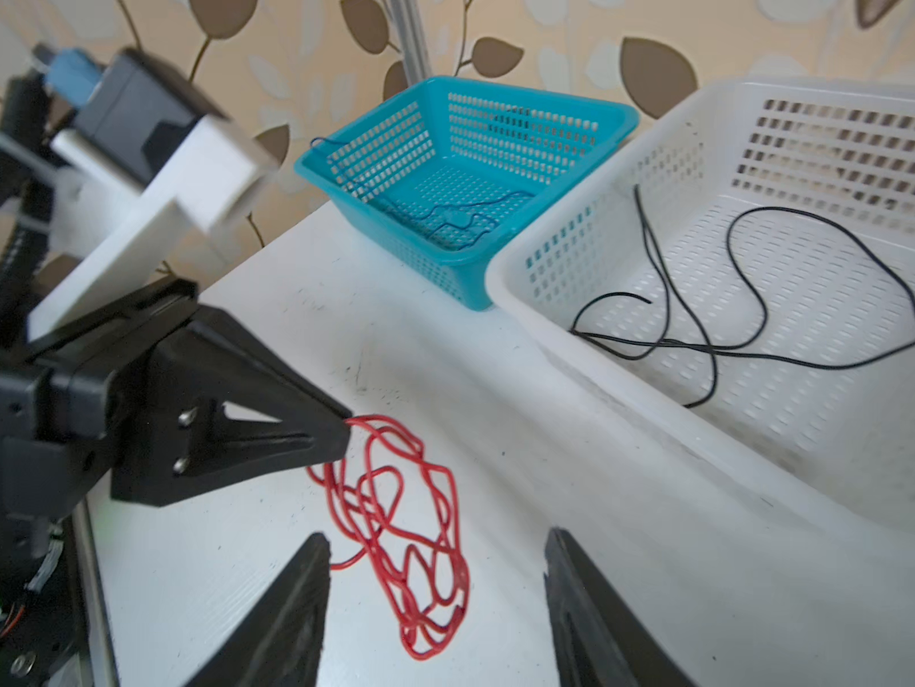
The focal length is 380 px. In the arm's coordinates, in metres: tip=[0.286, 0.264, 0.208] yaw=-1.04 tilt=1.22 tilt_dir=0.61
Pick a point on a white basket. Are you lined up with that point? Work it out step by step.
White basket: pixel (852, 445)
Where the gripper would land if it went straight down: (504, 645)
Gap right in the picture ≈ 0.240 m
Gap up in the picture ≈ 0.089 m
Picture right, in the arm's axes = (cos(yaw), sin(yaw)) = (cos(-1.04), sin(-1.04)) = (0.506, -0.862)
Picture up, in the arm's axes = (-sin(yaw), cos(yaw)) = (0.862, 0.506)
Move = gap right · picture right + gap up · picture up = 0.240 · (0.506, -0.862) + 0.089 · (0.862, 0.506) = (0.198, -0.162) m
Goal = tip + move = (0.286, 0.264) + (0.198, -0.162) = (0.484, 0.102) m
Distance to move = √(0.198² + (-0.162)²) = 0.256 m
Lined up (within 0.02 m)? 0.256 ≥ 0.02, so no
